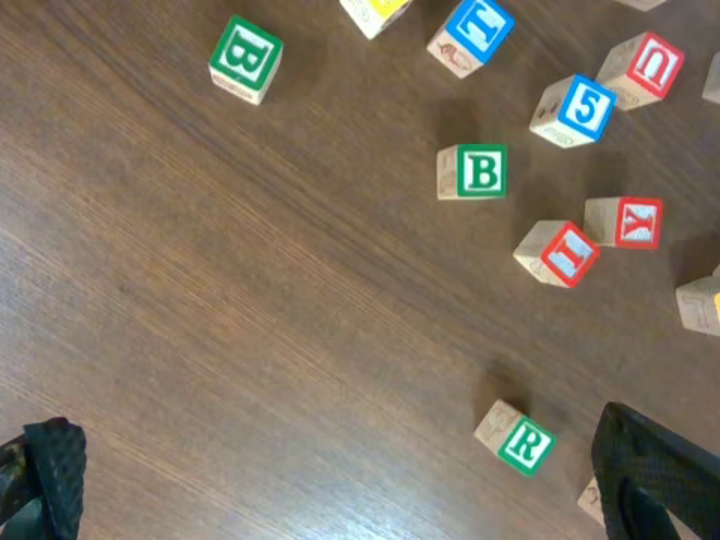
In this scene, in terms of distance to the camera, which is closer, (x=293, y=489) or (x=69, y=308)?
(x=69, y=308)

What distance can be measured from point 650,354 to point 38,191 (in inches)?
16.19

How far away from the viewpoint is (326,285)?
302mm

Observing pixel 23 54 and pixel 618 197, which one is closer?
pixel 23 54

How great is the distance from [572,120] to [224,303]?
9.16 inches

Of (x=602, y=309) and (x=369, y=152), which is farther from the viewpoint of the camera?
(x=602, y=309)

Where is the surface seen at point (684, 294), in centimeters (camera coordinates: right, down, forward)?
(22.2, 1.7, 34.9)

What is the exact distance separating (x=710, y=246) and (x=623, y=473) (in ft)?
1.12

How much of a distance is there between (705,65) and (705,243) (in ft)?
0.40

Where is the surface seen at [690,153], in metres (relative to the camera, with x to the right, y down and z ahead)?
(0.226, -0.080, 0.348)

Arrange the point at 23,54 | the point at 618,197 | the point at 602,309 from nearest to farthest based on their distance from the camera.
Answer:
1. the point at 23,54
2. the point at 618,197
3. the point at 602,309

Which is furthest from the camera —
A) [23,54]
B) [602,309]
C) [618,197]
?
[602,309]

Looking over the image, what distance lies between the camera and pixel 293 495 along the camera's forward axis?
1.018 ft

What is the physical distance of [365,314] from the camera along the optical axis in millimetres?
309

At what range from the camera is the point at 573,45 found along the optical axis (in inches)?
12.73

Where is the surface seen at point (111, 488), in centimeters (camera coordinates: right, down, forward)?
(-15.2, 13.4, 28.6)

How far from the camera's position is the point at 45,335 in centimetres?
27.0

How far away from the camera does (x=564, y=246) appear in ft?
0.98

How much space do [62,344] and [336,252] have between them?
172mm

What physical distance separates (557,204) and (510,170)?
40 mm

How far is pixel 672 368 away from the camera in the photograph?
361 mm

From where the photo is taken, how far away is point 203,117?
27.8 centimetres

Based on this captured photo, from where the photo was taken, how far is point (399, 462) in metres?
0.32
